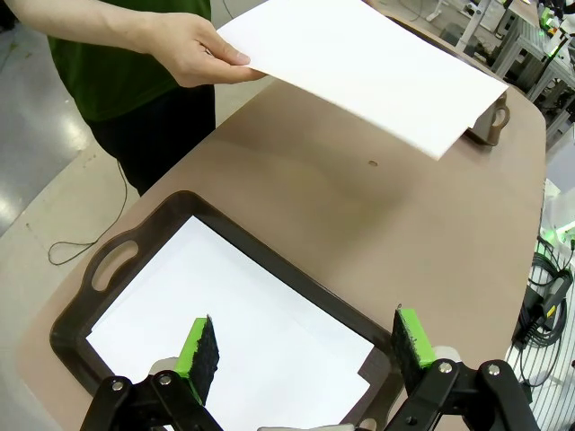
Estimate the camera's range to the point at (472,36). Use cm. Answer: Approx. 157.1 centimeters
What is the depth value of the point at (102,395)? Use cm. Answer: Approx. 7.8 centimeters
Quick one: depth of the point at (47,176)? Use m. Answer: Approx. 1.377 meters
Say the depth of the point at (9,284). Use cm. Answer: Approx. 111.4 centimeters
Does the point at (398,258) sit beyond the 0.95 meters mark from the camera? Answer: Nope
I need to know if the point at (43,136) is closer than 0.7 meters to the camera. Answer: Nope
